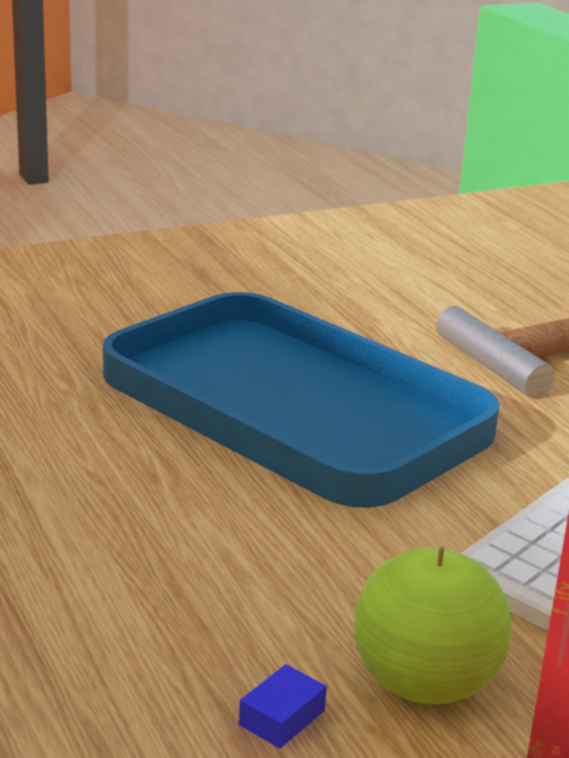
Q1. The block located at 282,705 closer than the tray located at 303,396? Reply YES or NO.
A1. YES.

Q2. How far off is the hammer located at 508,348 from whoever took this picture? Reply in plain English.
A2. Maybe 97 cm.

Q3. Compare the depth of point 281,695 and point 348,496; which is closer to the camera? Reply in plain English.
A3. Point 281,695 is closer.

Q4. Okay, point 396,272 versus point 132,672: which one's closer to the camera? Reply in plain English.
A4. Should be point 132,672.

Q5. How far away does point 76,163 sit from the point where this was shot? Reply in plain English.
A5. 388 cm.

